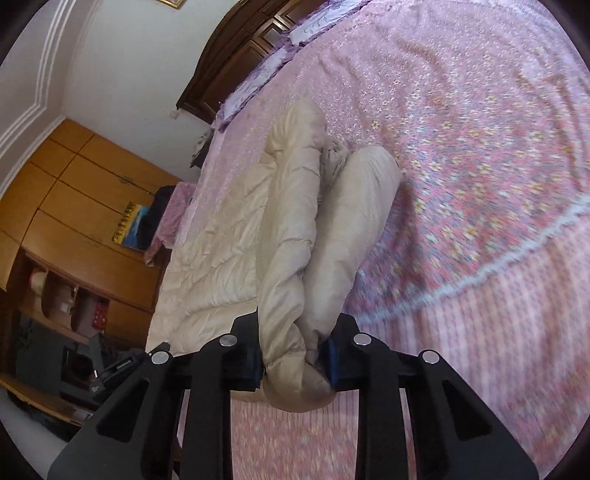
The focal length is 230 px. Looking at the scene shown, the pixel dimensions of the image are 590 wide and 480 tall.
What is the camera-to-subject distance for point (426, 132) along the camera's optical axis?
192 mm

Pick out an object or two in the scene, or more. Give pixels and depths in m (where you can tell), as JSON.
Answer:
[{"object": "pink floral bedspread", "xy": [479, 154], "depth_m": 0.140}, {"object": "dark wooden headboard", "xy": [239, 48]}]

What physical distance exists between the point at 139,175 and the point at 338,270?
267.8 cm

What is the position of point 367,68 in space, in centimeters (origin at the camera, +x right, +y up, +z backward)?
(15.1, 35.3, -34.6)

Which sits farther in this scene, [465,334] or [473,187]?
[473,187]

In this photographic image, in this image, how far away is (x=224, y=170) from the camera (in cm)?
80.7

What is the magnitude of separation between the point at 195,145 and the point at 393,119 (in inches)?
85.26

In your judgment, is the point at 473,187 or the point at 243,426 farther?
the point at 243,426

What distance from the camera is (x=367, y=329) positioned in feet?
0.55

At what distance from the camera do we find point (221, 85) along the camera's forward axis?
1477 mm

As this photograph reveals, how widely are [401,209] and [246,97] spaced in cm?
142.6

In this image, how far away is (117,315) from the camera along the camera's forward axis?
1.47m

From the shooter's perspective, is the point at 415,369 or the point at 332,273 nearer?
the point at 415,369

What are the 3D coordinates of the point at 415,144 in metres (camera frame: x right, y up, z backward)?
(0.129, 0.103, -0.199)

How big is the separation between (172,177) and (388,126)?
8.826 ft

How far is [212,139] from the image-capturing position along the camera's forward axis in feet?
4.62

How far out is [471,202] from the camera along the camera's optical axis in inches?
5.47

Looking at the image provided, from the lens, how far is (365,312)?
17.4 centimetres
